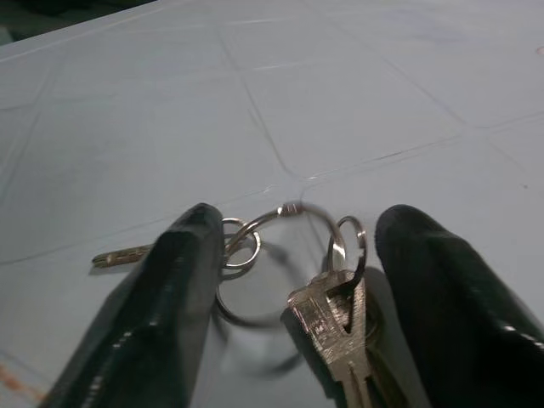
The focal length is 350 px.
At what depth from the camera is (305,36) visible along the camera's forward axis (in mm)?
272

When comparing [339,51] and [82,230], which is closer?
[82,230]

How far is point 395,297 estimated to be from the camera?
9.3 cm

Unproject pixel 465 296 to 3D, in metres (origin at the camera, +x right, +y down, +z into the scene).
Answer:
(0.036, 0.018, 0.062)

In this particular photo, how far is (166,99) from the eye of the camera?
184 mm

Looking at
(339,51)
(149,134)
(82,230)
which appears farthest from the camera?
(339,51)

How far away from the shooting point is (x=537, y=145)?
16.5cm

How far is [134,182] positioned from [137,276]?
7.6cm

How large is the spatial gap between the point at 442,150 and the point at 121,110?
0.157 m

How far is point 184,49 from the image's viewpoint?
0.240 metres

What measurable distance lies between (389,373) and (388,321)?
0.015 m

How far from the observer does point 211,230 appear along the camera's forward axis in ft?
0.295

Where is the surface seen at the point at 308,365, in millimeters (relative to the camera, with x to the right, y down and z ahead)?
(10, 42, 87)

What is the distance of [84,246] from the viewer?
0.110 meters

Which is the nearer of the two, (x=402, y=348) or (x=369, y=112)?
(x=402, y=348)

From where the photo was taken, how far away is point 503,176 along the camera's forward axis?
0.145 metres

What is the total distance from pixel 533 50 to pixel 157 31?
0.959 ft

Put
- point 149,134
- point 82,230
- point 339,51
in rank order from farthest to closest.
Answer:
point 339,51 → point 149,134 → point 82,230

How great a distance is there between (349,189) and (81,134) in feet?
0.402

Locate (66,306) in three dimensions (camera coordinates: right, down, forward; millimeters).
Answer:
(-56, 29, 94)

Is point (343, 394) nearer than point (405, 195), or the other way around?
point (343, 394)

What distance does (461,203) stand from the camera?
0.131 metres

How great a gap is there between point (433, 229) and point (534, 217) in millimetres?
72
